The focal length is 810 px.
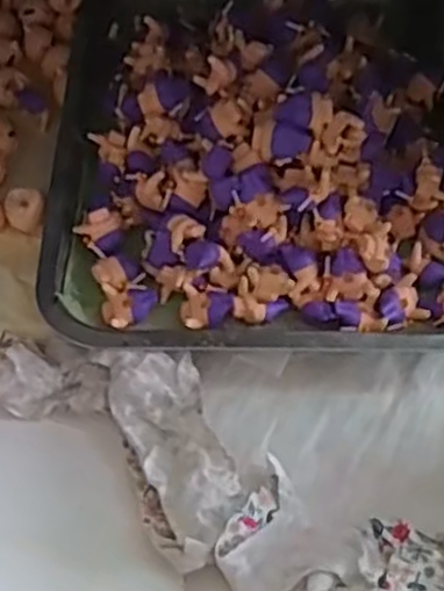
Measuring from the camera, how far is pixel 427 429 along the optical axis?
43.7 cm

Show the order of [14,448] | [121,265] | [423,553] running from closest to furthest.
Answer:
[423,553]
[14,448]
[121,265]

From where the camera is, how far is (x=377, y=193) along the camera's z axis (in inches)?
18.97

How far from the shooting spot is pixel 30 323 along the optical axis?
1.521 feet

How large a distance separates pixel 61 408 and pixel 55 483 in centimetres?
4.1

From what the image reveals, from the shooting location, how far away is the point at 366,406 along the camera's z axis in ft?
1.462

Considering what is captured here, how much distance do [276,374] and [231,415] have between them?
3.7 centimetres

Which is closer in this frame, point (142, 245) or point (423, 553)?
point (423, 553)

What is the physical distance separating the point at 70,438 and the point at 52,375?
0.037m

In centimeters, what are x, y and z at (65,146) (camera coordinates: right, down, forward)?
(-9.7, -9.2, 51.5)

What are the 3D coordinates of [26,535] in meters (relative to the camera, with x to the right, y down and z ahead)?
(-0.100, 0.122, 0.400)

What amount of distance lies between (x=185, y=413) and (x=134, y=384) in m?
0.032

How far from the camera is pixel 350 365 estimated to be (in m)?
0.460

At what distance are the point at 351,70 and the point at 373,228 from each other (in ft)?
0.377

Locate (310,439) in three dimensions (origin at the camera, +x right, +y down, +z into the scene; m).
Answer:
(0.048, 0.078, 0.431)

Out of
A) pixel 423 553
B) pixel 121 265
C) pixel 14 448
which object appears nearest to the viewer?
pixel 423 553

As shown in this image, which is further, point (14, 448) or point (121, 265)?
point (121, 265)

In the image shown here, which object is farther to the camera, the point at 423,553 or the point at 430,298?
the point at 430,298

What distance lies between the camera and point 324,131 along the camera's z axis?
0.467 m

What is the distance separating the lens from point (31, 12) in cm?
60.2

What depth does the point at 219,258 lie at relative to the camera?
1.507 ft

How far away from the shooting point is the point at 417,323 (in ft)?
1.510
